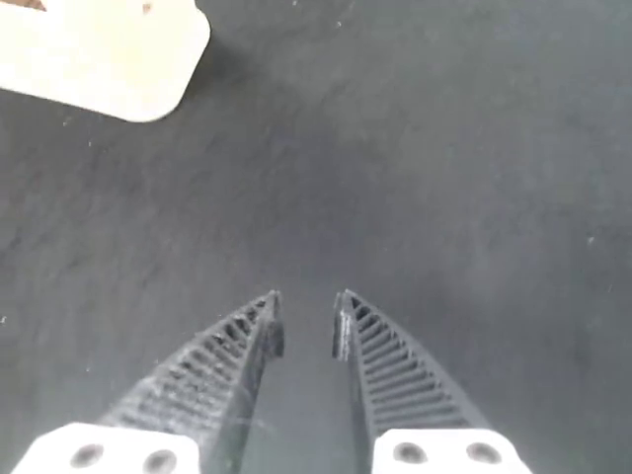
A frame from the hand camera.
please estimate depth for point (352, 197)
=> ~21.0 centimeters
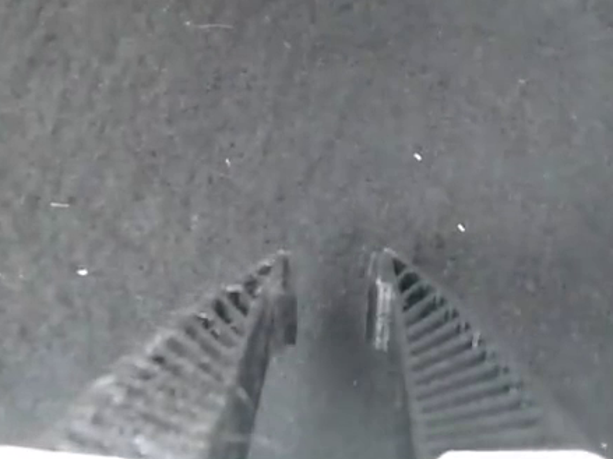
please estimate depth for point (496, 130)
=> ~13.6 centimeters
